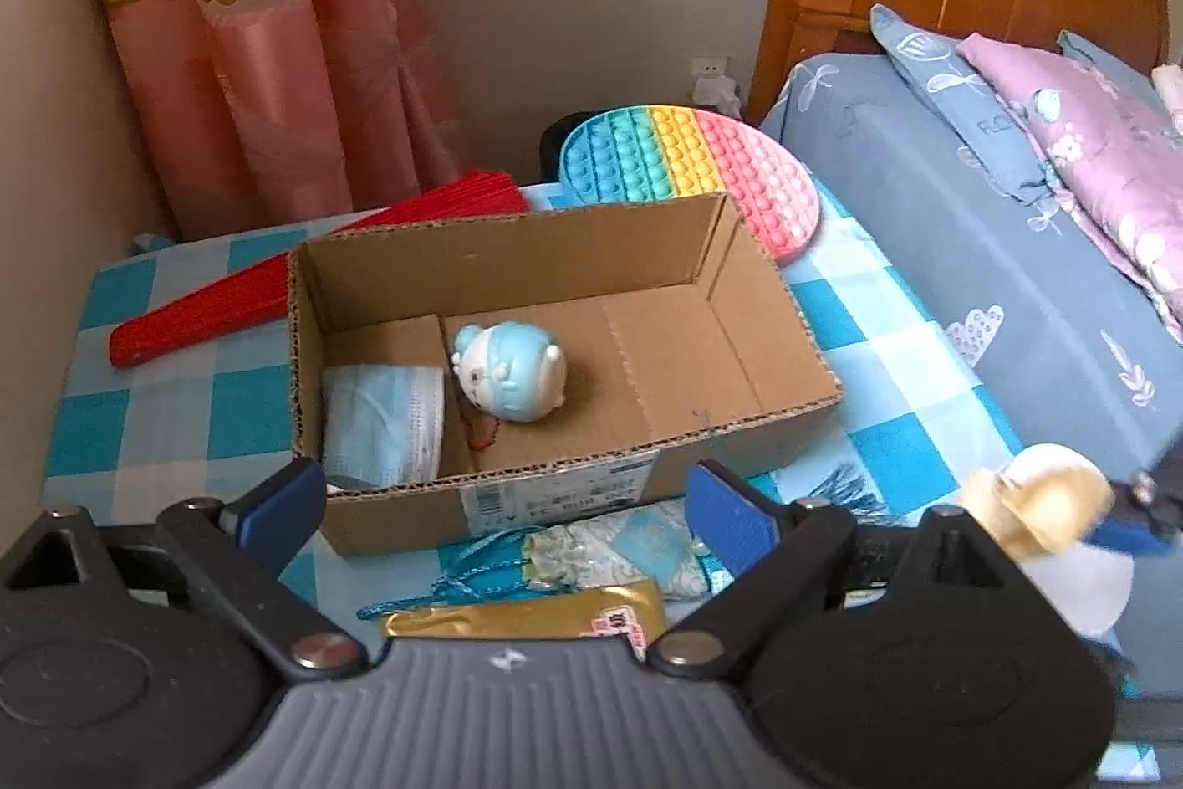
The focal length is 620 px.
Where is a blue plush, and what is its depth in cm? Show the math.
Pixel: (509, 370)
Endpoints: (453, 372), (566, 372)
Apparent size = 566 - 453 = 113 px
True size ≈ 5.2 cm
Depth = focal length × true size / apparent size = 620 × 5.2 / 113 = 28.5 cm
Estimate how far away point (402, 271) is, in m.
0.31
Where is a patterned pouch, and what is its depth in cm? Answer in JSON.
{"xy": [614, 556], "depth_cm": 23.7}
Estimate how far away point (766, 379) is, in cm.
29.3
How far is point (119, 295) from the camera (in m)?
0.36
